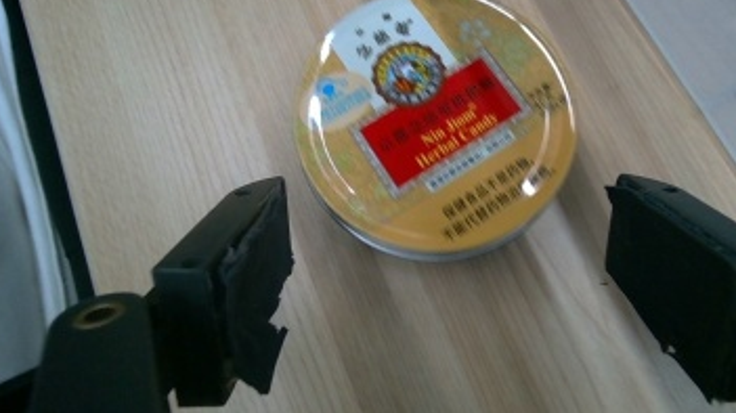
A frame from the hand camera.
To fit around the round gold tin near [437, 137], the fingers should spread 6.8 cm.
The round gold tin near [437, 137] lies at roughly 10.8 cm from the camera.
